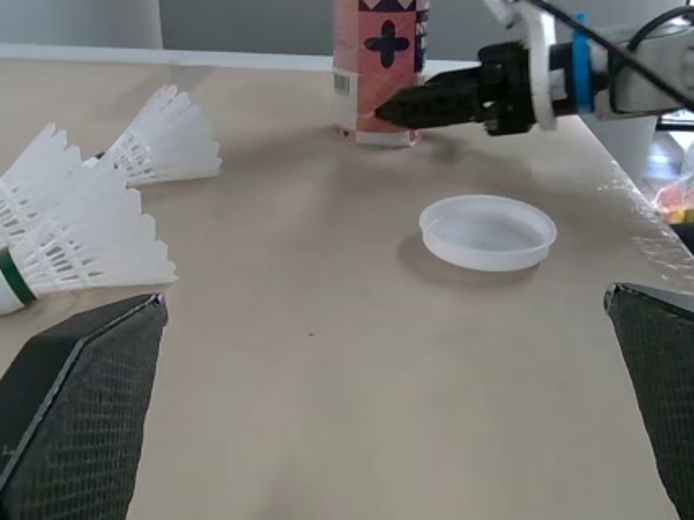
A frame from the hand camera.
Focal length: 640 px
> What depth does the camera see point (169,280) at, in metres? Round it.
0.30 metres
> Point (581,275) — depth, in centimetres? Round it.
31 centimetres
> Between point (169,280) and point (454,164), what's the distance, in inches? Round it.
9 inches
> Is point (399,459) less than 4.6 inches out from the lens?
no
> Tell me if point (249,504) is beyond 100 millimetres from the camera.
yes
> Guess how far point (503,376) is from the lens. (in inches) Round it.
9 inches
